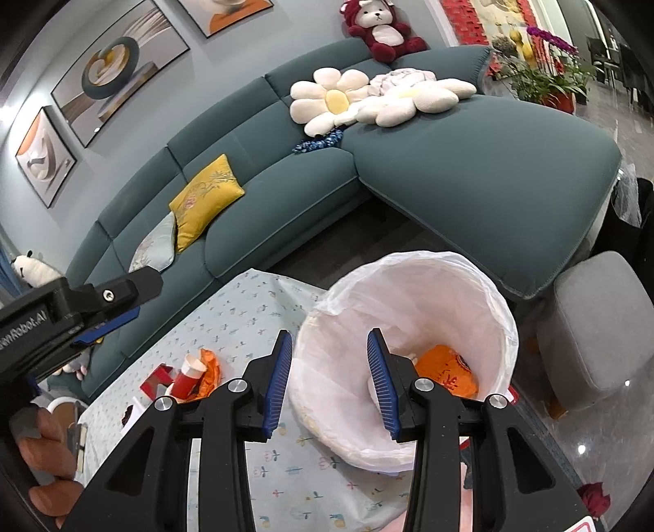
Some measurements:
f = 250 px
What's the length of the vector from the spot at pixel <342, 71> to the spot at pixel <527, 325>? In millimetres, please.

around 1575 millimetres

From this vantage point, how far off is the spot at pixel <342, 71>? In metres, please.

around 1.161 metres

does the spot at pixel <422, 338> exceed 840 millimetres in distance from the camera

no

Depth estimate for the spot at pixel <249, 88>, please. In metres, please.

around 1.138 metres

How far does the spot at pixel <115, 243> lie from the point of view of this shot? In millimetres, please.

around 1234 millimetres

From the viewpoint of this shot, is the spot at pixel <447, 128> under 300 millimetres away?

no

